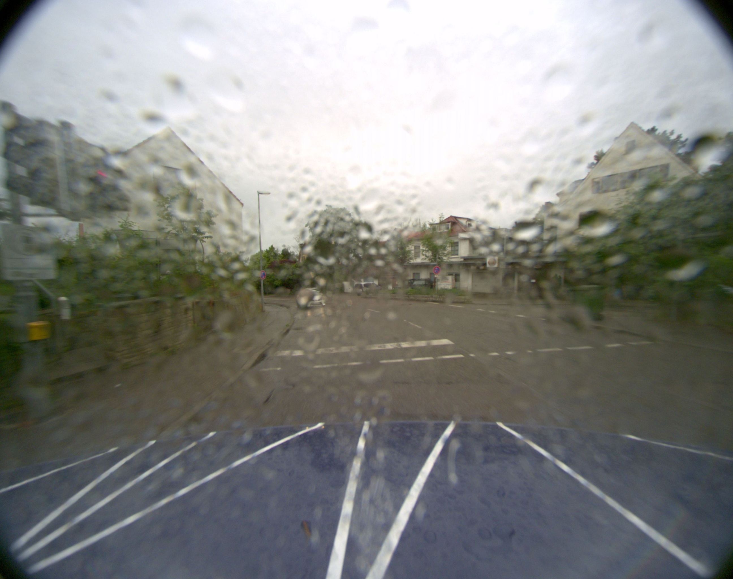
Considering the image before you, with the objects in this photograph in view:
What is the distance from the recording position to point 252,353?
660cm

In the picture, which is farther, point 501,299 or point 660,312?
point 501,299

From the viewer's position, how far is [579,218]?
75.8 ft

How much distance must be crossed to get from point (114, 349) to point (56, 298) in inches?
140

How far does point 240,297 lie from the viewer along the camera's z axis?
37.7 ft

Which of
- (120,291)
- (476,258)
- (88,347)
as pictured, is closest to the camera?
(88,347)

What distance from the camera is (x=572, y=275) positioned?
21.7 metres

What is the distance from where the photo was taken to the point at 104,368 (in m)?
4.65

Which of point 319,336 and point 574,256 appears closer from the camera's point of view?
point 319,336

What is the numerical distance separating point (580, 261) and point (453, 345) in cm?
1800

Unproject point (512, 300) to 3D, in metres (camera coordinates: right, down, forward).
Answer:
(13.50, 0.76, 23.96)

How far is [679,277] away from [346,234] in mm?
40914

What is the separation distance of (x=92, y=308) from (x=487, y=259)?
27.8 meters

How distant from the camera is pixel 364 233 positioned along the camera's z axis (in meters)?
47.4

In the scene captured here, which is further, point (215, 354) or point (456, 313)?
point (456, 313)

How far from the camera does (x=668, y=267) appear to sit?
22.0 feet

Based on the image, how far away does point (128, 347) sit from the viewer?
482 cm

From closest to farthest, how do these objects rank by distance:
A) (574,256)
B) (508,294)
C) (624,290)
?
(624,290)
(574,256)
(508,294)

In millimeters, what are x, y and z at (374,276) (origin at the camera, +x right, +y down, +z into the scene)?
(974, -2386, 40094)

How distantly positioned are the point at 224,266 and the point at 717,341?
15.4 meters

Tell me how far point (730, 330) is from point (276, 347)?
36.9ft

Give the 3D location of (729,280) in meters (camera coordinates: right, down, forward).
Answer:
(9.47, -0.31, 6.75)

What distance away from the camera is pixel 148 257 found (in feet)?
32.4
